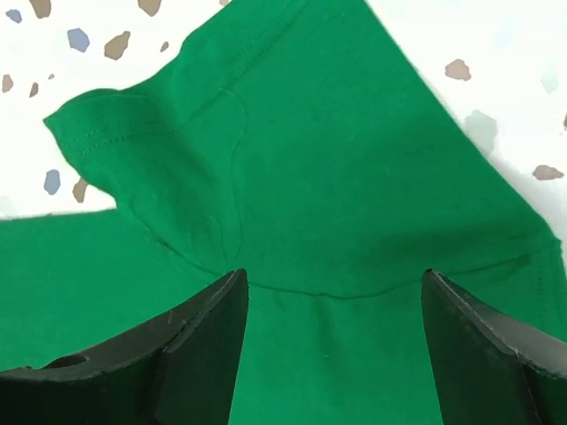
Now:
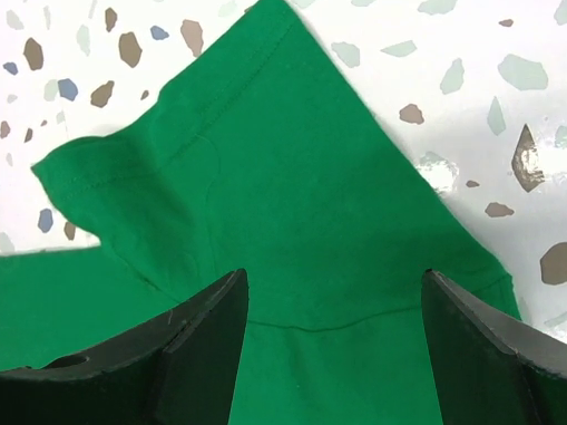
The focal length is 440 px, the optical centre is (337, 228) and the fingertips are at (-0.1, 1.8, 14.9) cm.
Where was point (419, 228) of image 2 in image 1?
[462, 190]
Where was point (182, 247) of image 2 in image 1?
[205, 209]
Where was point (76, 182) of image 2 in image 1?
[93, 136]
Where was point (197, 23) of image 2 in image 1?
out of view
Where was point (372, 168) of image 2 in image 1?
[414, 127]
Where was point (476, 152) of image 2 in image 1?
[526, 110]
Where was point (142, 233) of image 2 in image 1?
[163, 193]
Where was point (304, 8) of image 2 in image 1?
out of view
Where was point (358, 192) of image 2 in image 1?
[397, 152]
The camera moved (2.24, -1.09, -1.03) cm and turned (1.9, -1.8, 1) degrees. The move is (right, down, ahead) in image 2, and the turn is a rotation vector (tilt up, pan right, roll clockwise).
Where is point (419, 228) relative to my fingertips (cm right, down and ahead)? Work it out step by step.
Match in image 1: (462, 190)
Lens distortion: small
Corrected for the turn = (462, 190) rotated by (-1.9, 1.8, -1) degrees = (476, 202)
Parallax in x = 476 - 419 = 57 px
Pixels from centre = 476 - 337 = 139 px
Depth = (focal length * move right - pixels from centre * move ahead) / parallax = (440 * 2.24 - 139 * (-1.03)) / 57 = (985.6 - (-143.17)) / 57 = 1128.77 / 57 = 19.8 cm
Right of the camera = (x - centre x) * depth / focal length = (419 - 337) * 19.8 / 440 = 3.7 cm
Down from the camera = (y - centre y) * depth / focal length = (228 - 228) * 19.8 / 440 = 0.0 cm
Offset = (right, down, depth) - fingertips = (3.7, 0.0, 19.8) - (-0.1, 1.8, 14.9) = (3.8, -1.8, 4.9) cm
Between the fingers? no
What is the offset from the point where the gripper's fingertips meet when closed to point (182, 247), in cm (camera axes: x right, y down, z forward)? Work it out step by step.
Match in image 1: (205, 209)
Lens distortion: small
Corrected for the turn = (205, 209) rotated by (-1.9, 1.8, -1) degrees = (220, 226)
Parallax in x = 220 - 182 = 38 px
Pixels from centre = 220 - 337 = -117 px
Depth = (focal length * move right - pixels from centre * move ahead) / parallax = (440 * 2.24 - (-117) * (-1.03)) / 38 = (985.6 - 120.51) / 38 = 865.09 / 38 = 22.8 cm
Right of the camera = (x - centre x) * depth / focal length = (182 - 337) * 22.8 / 440 = -8.0 cm
Down from the camera = (y - centre y) * depth / focal length = (247 - 228) * 22.8 / 440 = 1.0 cm
Offset = (right, down, depth) - fingertips = (-8.0, 1.0, 22.8) - (-0.1, 1.8, 14.9) = (-7.9, -0.8, 7.9) cm
Between the fingers? no
